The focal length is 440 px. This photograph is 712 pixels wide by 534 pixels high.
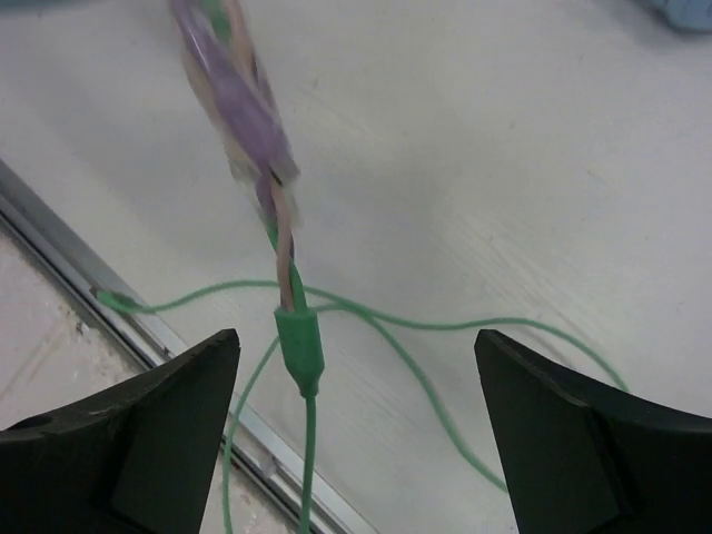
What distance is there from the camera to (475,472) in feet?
0.914

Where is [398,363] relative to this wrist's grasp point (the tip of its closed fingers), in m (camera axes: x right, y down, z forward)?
(0.027, 0.039, 0.144)

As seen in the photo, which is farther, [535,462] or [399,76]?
[399,76]

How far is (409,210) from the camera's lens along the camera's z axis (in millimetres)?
301

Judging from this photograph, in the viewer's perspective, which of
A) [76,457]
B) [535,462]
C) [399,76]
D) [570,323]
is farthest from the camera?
[399,76]

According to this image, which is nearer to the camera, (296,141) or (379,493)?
(379,493)

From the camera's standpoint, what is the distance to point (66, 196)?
34.9 centimetres

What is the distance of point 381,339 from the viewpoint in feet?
0.972

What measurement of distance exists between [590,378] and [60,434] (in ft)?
0.337

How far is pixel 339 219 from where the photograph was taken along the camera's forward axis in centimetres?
30.9

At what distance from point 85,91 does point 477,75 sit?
31.2cm

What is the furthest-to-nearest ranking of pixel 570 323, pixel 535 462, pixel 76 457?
1. pixel 570 323
2. pixel 535 462
3. pixel 76 457

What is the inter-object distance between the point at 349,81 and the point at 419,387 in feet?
0.727

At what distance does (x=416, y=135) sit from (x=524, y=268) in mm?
117

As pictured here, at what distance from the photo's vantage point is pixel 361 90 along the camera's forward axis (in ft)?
1.033

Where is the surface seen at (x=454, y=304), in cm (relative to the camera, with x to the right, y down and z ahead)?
(6.1, 2.3, 29.0)

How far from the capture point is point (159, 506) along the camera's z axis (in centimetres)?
9.1

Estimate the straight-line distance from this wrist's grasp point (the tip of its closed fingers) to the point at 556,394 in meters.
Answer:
0.073

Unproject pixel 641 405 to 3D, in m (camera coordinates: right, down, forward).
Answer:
(0.053, 0.026, 0.082)

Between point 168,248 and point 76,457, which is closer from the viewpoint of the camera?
point 76,457

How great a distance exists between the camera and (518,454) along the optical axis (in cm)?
11.2

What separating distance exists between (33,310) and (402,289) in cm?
28.6

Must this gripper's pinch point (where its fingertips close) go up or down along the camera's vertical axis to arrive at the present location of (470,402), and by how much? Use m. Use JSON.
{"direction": "down", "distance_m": 0.062}

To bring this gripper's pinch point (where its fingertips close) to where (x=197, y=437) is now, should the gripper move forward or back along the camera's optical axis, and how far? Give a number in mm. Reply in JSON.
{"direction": "back", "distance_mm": 36}

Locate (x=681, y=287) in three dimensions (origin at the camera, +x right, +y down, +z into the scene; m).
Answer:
(0.198, 0.011, 0.268)

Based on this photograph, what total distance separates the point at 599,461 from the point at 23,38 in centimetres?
49.8

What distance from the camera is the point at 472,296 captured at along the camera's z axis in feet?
0.948
